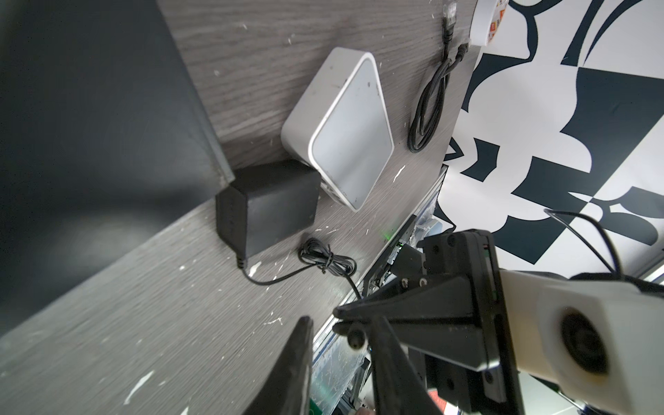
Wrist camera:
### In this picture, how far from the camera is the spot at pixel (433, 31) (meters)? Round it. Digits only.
0.24

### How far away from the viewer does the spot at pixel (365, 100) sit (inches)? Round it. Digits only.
6

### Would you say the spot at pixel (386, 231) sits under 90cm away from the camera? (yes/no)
yes

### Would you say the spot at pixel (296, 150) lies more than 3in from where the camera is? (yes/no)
yes

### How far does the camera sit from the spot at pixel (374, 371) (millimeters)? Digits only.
84

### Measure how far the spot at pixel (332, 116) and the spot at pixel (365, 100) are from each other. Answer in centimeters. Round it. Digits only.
3

